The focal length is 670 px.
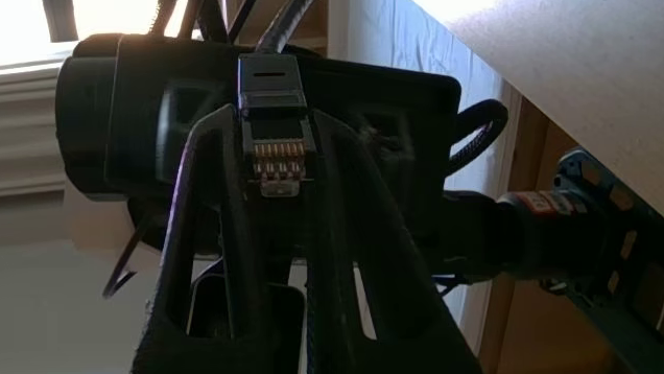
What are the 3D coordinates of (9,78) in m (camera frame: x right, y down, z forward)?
(-1.340, -0.448, 2.636)

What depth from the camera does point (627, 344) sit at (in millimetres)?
653

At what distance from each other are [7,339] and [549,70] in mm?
2616

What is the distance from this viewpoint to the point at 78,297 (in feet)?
9.335

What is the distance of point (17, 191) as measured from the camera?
9.787 ft

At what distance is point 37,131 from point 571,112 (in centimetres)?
266.9

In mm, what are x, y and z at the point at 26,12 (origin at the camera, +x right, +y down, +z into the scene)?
(-1288, -739, 2672)

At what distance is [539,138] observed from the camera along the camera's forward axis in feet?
4.592

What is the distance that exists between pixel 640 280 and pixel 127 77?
545mm

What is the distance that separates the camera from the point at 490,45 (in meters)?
0.753

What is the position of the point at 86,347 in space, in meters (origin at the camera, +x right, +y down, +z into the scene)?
(-0.996, 0.652, 2.653)

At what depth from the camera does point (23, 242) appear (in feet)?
10.164

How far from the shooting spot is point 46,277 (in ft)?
9.633

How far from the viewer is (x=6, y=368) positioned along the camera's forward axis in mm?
2531

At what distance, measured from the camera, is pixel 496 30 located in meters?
0.741
